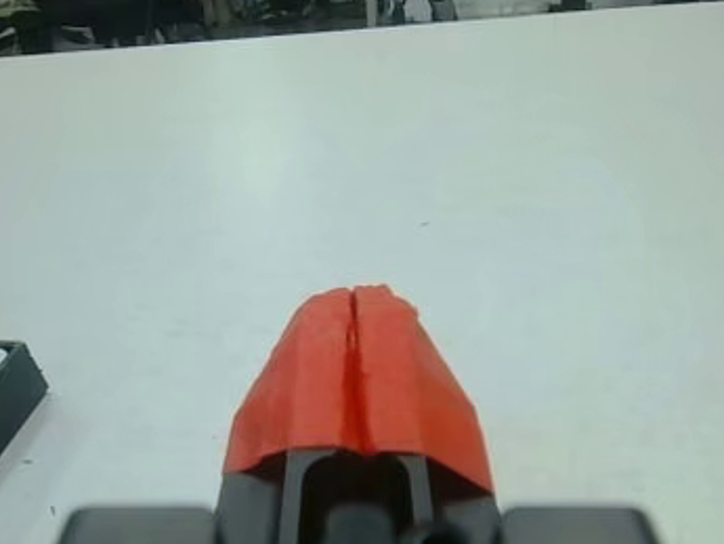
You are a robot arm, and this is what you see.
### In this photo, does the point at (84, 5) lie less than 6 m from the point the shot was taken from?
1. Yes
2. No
1

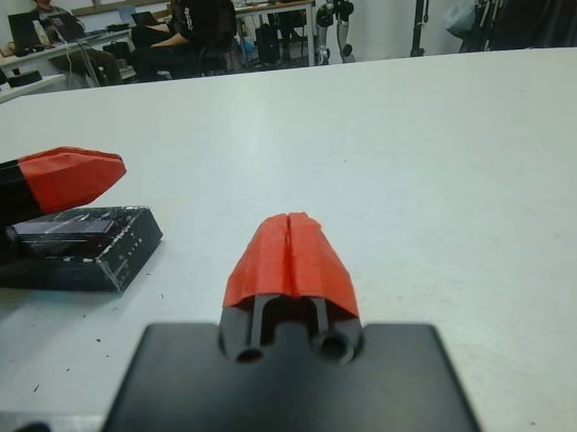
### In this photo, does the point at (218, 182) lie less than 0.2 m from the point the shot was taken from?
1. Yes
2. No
2

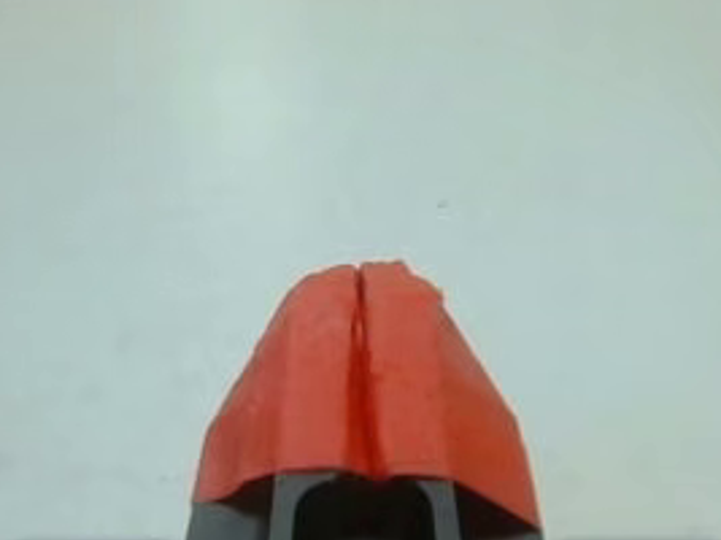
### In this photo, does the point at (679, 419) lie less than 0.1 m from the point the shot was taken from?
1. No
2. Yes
1

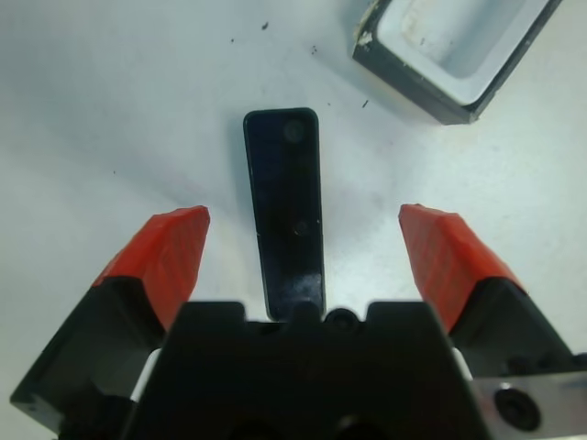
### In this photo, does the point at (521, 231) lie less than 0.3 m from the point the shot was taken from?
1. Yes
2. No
1

